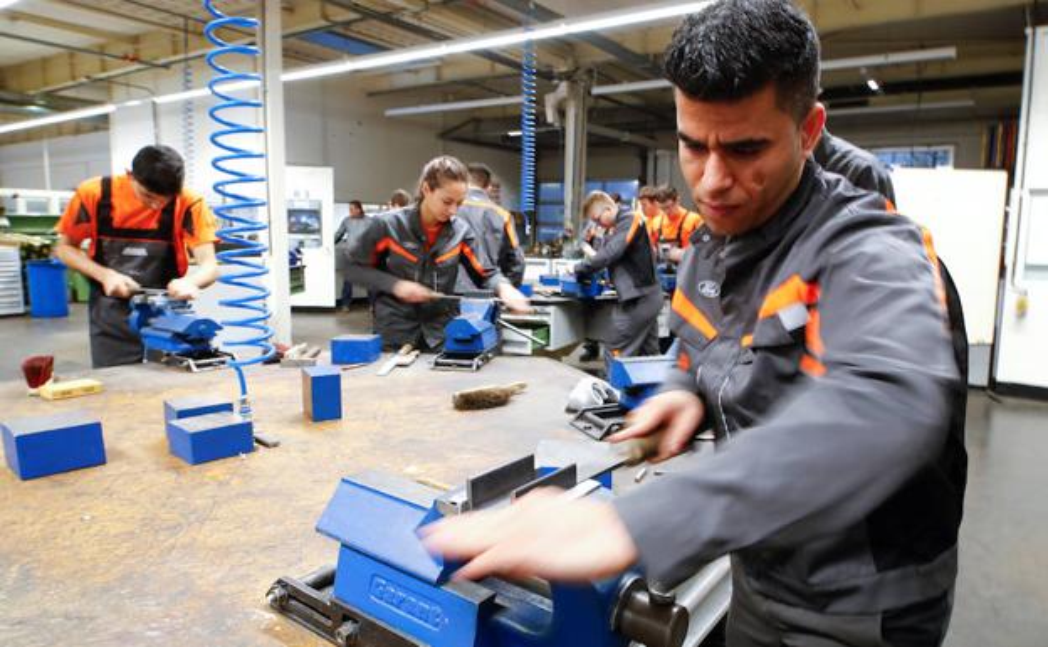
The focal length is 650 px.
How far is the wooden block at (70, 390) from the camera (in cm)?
181.0
